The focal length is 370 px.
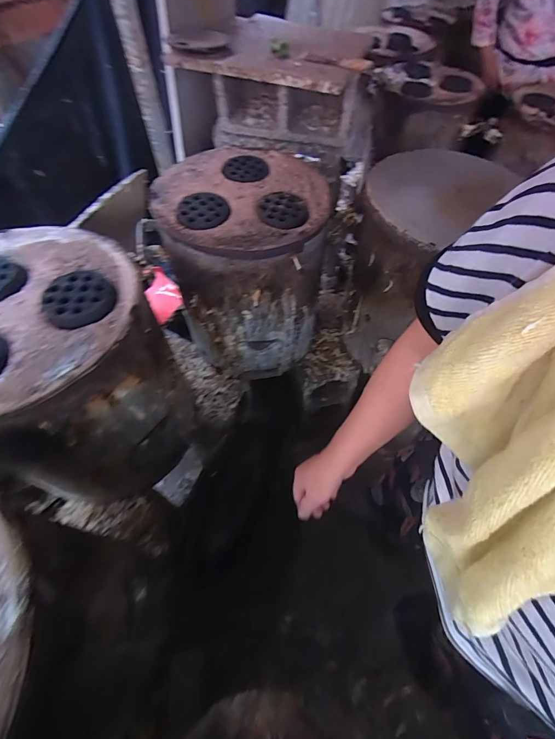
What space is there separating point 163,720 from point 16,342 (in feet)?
2.299

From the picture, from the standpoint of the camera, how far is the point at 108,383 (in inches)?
22.85

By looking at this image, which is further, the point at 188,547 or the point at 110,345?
the point at 188,547

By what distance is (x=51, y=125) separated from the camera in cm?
116.8

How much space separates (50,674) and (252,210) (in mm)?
698

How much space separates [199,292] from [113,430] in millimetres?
308

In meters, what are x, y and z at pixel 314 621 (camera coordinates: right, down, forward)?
(0.111, 0.693, 1.132)

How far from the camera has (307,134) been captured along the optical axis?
96.4cm

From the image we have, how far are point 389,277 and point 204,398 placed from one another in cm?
57.2

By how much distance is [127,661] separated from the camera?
1.969 feet

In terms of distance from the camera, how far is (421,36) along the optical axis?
1.408m

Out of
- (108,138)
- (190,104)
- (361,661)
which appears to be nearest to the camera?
(190,104)

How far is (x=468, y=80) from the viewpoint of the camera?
1106mm

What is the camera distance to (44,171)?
1.251 metres

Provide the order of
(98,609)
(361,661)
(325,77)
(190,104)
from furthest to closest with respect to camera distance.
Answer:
(361,661) → (190,104) → (325,77) → (98,609)

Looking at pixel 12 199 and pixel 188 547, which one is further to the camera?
pixel 12 199

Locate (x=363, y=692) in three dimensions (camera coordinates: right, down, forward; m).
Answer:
(0.222, 0.798, 1.028)

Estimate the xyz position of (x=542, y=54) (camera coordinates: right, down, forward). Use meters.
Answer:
(0.961, -1.141, 1.122)

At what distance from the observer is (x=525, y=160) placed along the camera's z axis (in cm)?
104.6

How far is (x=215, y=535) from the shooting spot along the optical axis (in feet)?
3.531

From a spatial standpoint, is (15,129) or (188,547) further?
(15,129)

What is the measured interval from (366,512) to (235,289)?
652 millimetres

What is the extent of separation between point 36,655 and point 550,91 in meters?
1.804
